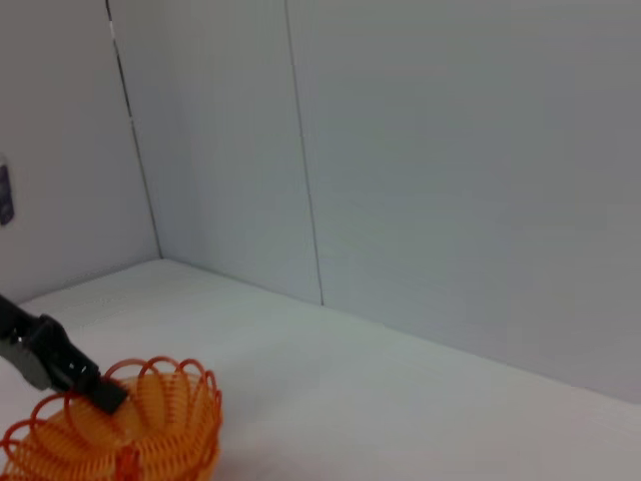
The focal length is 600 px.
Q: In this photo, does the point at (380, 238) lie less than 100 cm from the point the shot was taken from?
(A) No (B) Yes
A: (B)
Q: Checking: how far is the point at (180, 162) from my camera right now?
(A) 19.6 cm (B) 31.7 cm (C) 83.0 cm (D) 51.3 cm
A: (C)
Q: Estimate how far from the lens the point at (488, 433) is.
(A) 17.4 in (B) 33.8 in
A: (A)
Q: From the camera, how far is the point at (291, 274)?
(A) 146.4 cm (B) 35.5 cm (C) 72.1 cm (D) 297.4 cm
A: (C)
